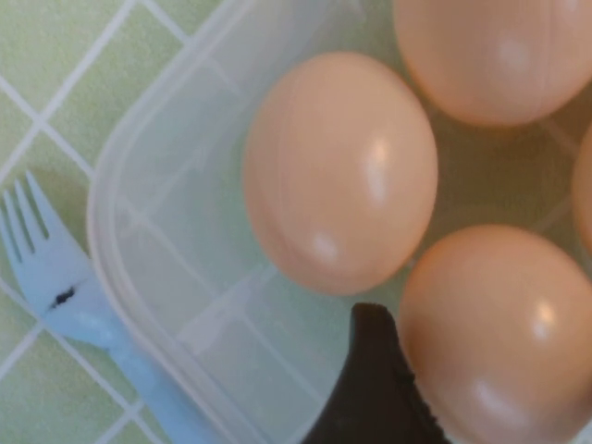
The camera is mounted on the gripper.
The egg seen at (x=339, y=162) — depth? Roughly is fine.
12 cm.
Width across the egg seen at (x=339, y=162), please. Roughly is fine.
About 4 cm across.
